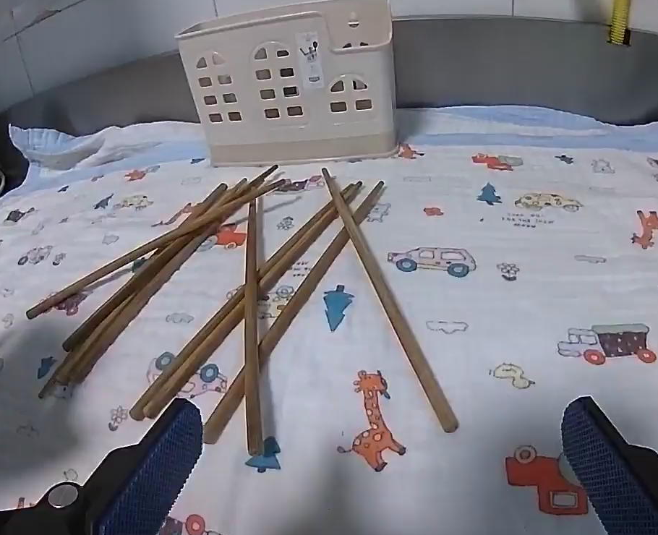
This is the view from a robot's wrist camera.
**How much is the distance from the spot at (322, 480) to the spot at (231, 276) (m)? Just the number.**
0.160

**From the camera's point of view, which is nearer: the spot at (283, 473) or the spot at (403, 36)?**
spot at (283, 473)

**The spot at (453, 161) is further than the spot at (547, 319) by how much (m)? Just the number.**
0.151

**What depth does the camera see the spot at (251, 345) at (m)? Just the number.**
0.235

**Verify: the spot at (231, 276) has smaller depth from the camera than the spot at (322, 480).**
No.

